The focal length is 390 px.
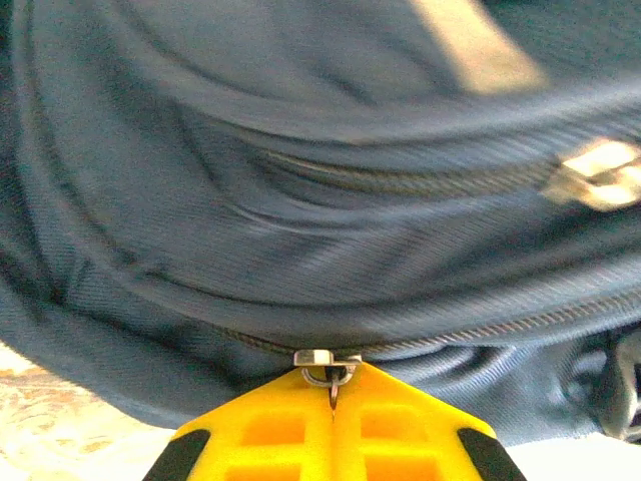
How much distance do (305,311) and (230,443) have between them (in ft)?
0.12

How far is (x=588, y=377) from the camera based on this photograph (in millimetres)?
124

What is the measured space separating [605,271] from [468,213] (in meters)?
0.03

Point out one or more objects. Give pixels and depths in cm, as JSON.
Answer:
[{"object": "zipper track", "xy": [451, 336], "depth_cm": 9.3}]

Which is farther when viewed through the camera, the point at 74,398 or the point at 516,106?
the point at 74,398

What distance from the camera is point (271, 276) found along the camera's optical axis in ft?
0.29

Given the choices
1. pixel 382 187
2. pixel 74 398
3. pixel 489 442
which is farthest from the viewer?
pixel 74 398

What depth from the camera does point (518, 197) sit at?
82 mm

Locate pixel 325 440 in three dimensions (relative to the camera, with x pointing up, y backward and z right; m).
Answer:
(-0.031, -0.060, 0.000)

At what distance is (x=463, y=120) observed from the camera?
0.07m

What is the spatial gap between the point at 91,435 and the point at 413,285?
0.17m

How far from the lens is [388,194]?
0.08 metres

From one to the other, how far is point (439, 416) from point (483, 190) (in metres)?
0.04

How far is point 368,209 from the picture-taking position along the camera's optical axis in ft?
0.27

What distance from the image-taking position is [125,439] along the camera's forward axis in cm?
17.9

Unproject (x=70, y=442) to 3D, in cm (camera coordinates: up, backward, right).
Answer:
(-9.1, -17.6, -11.5)

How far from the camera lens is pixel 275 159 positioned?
8.3 cm
